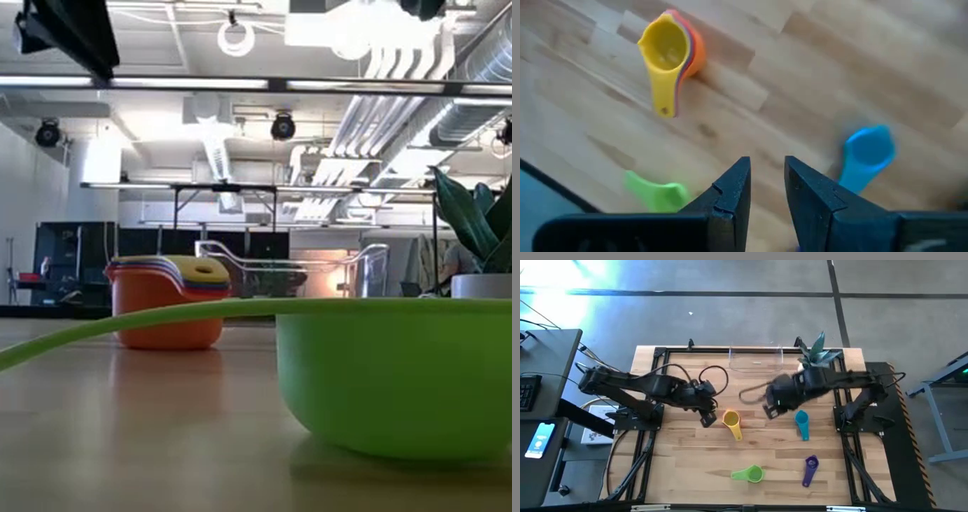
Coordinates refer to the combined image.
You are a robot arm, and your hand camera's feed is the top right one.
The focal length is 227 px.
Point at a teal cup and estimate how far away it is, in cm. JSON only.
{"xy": [866, 157], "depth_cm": 32.4}
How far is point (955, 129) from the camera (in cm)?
32.7
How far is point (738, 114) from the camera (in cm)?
37.2
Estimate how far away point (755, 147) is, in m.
0.376
